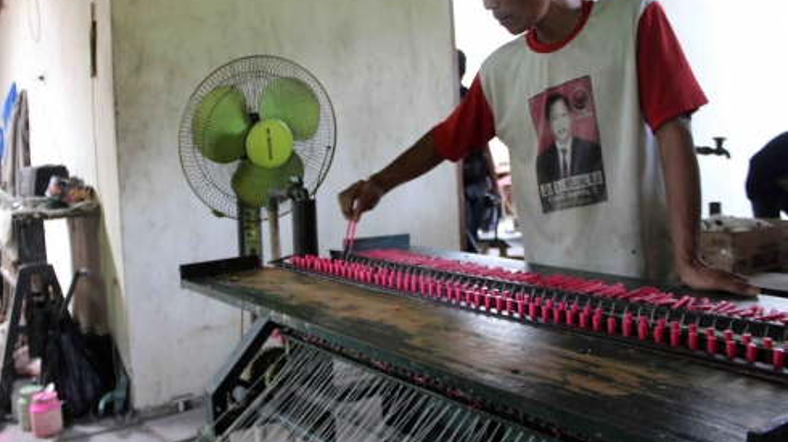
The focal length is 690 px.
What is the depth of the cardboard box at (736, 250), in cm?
311.7
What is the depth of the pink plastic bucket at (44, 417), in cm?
335.0
